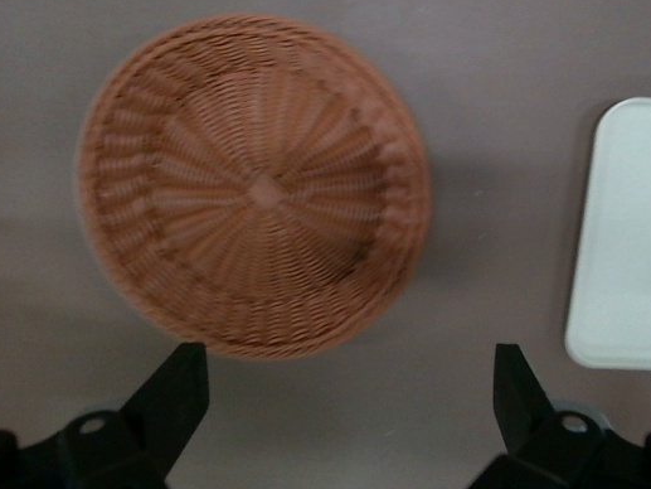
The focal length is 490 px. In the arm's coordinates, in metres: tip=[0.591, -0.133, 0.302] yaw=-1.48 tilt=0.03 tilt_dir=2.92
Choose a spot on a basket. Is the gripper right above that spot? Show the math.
Basket: pixel (254, 175)
Going straight down, the gripper lands at: (378, 191)
Error right in the picture ≈ -0.113 m
Error up in the picture ≈ 0.014 m
Picture right, in the arm's axes = (cos(yaw), sin(yaw)) = (cos(-1.48), sin(-1.48)) = (0.091, -0.996)
Picture up, in the arm's axes = (-sin(yaw), cos(yaw)) = (0.996, 0.091)
Move = error right × picture right + error up × picture up = -0.113 × (0.091, -0.996) + 0.014 × (0.996, 0.091) = (0.004, 0.114) m
Goal = tip + move = (0.591, -0.133) + (0.004, 0.114) = (0.595, -0.019) m
Length of the move = √(0.004² + 0.114²) = 0.114 m
Lined up (within 0.02 m)? 0.114 ≥ 0.02, so no
